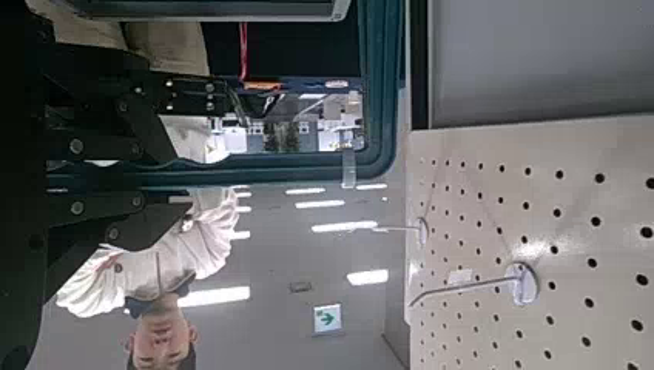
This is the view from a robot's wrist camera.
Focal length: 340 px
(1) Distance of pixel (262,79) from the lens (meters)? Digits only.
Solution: 1.46
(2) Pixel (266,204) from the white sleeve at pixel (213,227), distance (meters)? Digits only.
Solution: 3.23
